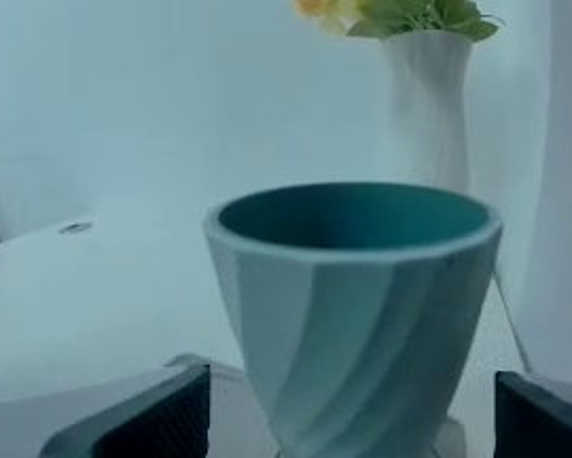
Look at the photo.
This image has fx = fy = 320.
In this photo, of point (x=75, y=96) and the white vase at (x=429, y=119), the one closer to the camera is the white vase at (x=429, y=119).
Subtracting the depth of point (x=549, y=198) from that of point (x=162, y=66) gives 30.0 centimeters.
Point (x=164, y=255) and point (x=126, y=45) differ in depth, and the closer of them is point (x=164, y=255).
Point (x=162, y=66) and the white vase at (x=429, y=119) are 46.3 centimeters apart.
